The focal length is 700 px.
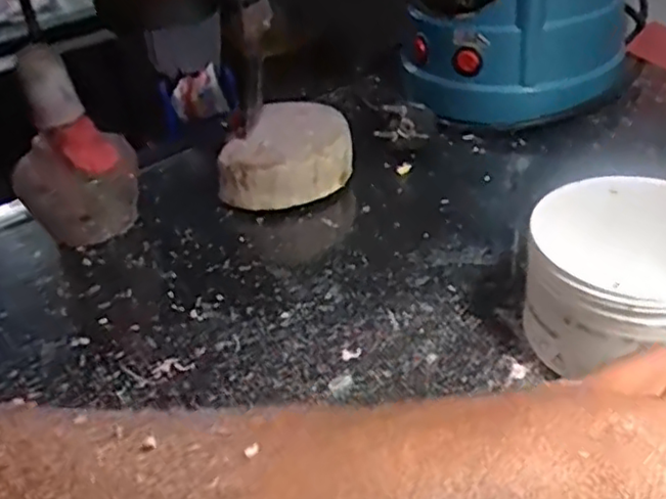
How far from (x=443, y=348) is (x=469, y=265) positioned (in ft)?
0.230

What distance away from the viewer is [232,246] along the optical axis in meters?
0.431

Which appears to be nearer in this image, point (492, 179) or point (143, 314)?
point (143, 314)

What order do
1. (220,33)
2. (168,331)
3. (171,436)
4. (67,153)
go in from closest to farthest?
(171,436), (168,331), (67,153), (220,33)

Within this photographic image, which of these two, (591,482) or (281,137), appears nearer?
(591,482)

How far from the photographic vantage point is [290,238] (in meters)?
0.435

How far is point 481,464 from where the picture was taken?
7.10 inches

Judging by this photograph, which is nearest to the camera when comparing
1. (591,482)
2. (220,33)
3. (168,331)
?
(591,482)

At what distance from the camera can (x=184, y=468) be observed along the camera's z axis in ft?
0.681

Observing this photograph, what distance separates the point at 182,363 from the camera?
0.350m

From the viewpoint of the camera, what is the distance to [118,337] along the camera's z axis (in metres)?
0.374

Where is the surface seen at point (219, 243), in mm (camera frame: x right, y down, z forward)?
(-71, -4, 436)

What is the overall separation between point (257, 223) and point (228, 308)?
0.268ft

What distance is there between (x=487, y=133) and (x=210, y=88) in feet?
1.582

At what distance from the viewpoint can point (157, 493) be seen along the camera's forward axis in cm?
20.5

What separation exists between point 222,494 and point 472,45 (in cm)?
38.2

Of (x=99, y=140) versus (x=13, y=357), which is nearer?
(x=13, y=357)

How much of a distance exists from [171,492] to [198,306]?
188mm

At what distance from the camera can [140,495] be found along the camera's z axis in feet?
0.675

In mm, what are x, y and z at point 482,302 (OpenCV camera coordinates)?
(78, 28, 366)

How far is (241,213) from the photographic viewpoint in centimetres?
45.4

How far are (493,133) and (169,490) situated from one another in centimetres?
38.3

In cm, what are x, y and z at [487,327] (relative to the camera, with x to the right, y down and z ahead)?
(7.8, 3.9, 35.1)
